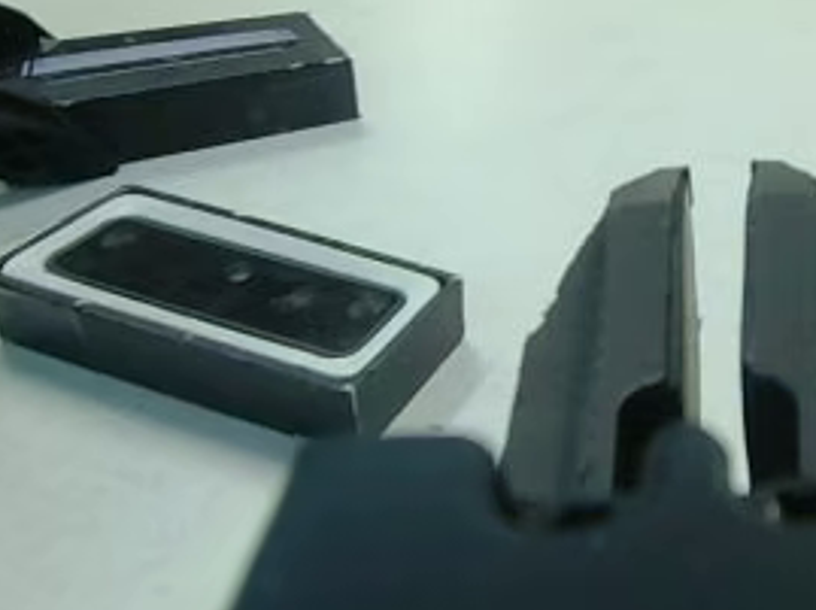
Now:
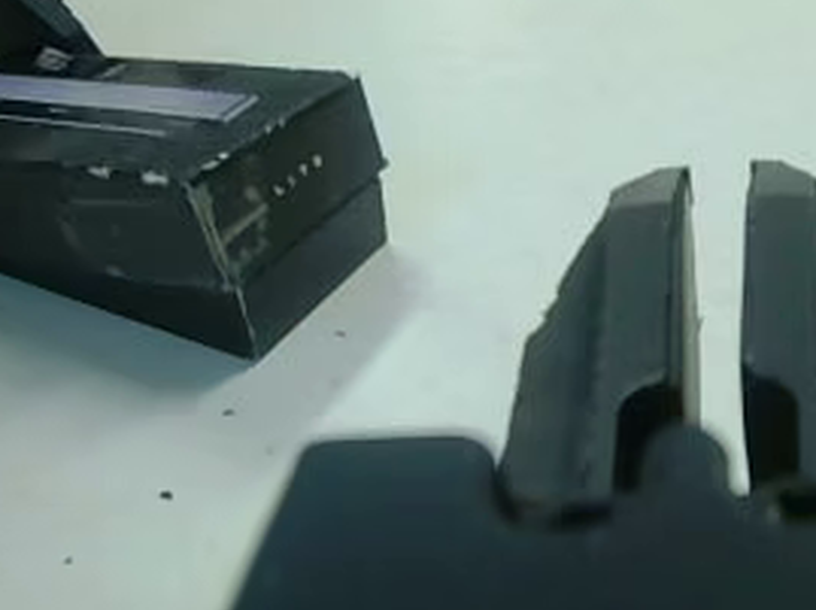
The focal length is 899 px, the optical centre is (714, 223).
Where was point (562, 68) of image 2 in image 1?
[595, 164]
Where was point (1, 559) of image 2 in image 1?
out of view
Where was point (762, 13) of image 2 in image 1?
[775, 107]
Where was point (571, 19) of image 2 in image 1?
[599, 116]
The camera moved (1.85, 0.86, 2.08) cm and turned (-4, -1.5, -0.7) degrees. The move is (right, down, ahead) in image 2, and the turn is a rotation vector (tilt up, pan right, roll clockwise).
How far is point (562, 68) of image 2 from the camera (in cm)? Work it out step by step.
Match in image 1: (595, 164)
Lens distortion: small
Without the rotation = (595, 164) rotated by (4, 1.5, 0.7) degrees = (619, 100)
Shift in x = 619 - 562 = 57 px
Pixels from centre = 619 - 714 = -95 px
Depth = (focal length * move right - pixels from centre * move ahead) / shift = (899 * 1.85 - (-95) * 2.08) / 57 = (1663.15 - (-197.6)) / 57 = 1860.75 / 57 = 32.6 cm
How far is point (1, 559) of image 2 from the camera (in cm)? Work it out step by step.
Match in image 1: out of view, so can't triangulate
Depth by eye ≈ 15.9 cm
